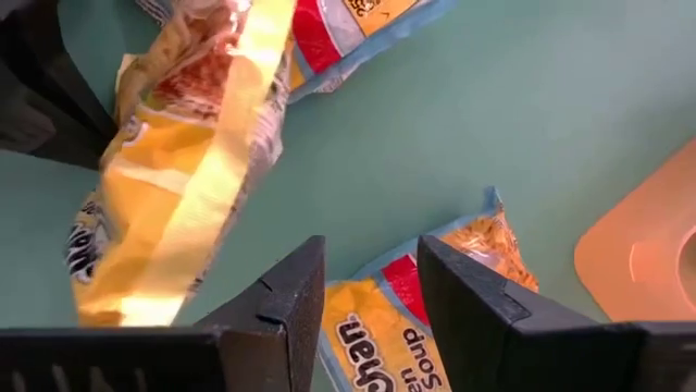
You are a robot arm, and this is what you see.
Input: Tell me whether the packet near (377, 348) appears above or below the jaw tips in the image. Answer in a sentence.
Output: In the image, the packet near (377, 348) is below the jaw tips.
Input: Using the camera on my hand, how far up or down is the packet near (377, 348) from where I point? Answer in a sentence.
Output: Moving 2.5 inches down aligns it.
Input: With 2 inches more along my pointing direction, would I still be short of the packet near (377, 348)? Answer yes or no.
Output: no
